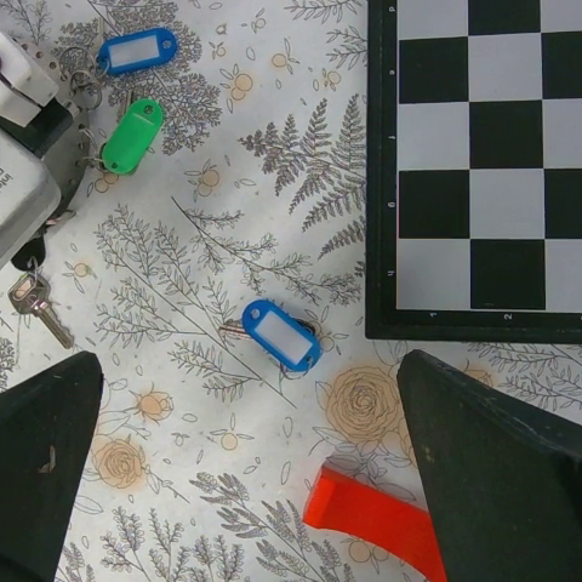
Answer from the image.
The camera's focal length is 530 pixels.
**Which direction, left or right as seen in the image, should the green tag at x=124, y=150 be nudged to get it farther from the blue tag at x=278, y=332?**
left

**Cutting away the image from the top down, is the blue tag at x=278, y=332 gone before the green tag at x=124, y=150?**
no

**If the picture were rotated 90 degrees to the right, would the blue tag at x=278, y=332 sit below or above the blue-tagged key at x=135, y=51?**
below

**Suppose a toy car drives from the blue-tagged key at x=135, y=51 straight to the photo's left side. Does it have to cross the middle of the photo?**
no

